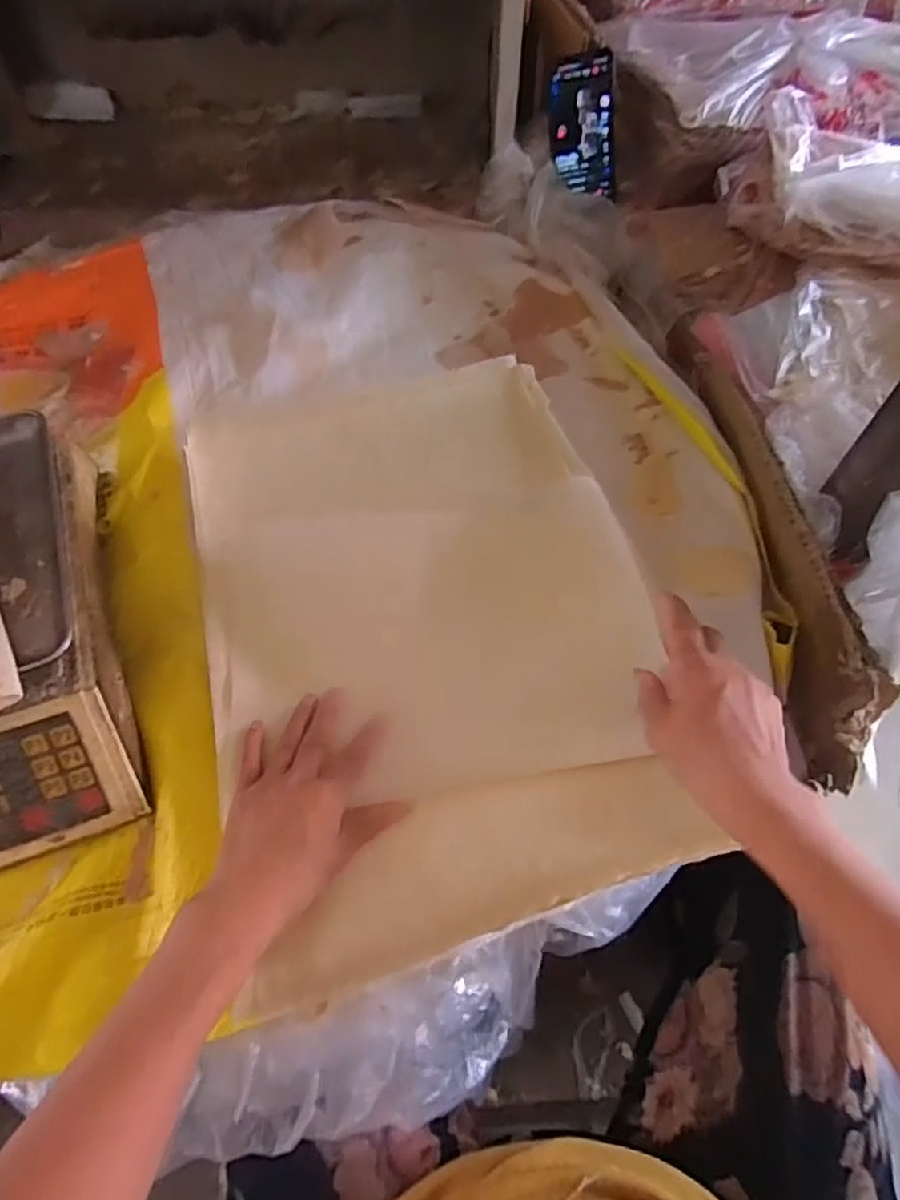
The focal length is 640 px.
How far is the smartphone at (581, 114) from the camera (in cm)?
75.4
